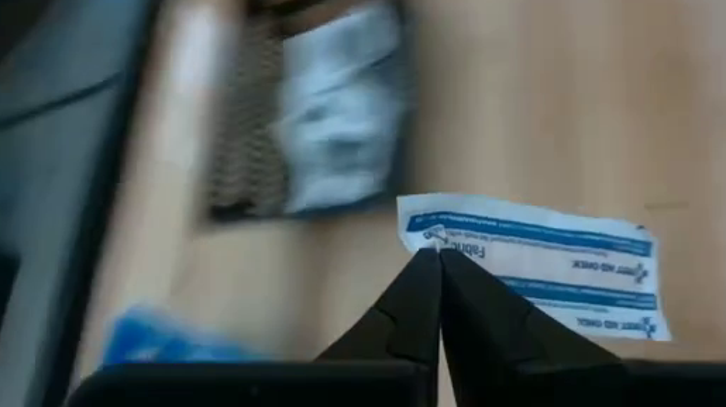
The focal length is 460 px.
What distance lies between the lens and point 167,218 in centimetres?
34.3

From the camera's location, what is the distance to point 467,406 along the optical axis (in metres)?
0.081

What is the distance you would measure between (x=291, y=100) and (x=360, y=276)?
0.378ft

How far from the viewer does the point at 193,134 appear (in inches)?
13.87

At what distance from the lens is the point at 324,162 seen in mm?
247

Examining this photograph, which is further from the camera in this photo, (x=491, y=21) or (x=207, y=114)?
(x=207, y=114)

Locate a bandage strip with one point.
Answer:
(544, 264)

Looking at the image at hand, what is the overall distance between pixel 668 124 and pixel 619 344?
0.089m

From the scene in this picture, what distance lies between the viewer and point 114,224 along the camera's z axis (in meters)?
0.381

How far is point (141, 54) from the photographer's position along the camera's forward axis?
42.5 centimetres

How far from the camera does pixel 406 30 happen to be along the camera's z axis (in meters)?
0.228

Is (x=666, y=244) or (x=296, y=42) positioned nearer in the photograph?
(x=666, y=244)

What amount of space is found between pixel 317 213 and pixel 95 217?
9.14 inches

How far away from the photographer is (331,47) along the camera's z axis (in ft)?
0.879

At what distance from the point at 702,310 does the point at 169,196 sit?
0.330 metres

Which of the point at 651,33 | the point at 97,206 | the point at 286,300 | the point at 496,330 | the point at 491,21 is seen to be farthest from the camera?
the point at 97,206

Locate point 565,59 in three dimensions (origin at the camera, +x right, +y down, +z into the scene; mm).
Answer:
(94, -67, 202)

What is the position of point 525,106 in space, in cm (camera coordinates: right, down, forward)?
(7.7, -4.6, 20.8)
